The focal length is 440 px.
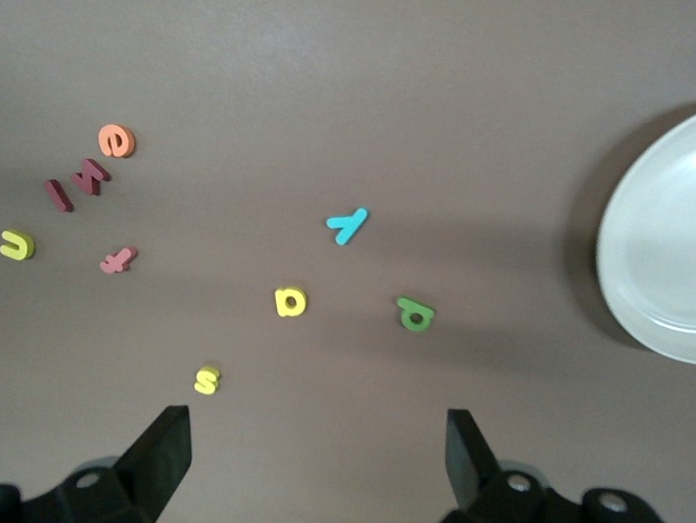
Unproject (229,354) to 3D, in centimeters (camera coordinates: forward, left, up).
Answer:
(40.2, 11.0, -8.6)

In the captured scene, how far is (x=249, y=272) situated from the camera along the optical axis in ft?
1.238

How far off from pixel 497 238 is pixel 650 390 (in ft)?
0.623

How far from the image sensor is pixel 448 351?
1.238 ft

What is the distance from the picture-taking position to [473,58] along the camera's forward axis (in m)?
0.311

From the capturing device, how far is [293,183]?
1.153 feet

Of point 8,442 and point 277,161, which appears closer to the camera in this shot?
point 277,161

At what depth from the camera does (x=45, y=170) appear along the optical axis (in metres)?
0.371

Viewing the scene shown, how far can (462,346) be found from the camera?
1.230ft

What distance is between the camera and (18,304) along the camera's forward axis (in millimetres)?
411

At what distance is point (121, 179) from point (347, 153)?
0.193 metres

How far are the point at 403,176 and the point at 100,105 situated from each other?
0.824 feet

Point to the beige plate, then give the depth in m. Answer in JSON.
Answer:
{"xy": [663, 258], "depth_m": 0.330}

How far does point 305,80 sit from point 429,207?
136 millimetres

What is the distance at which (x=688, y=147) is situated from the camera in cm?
30.4

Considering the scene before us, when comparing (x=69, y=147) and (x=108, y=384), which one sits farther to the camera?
(x=108, y=384)

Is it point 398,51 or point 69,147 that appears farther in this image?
point 69,147

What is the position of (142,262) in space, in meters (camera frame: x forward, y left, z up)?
(0.385, 0.182, 0.000)
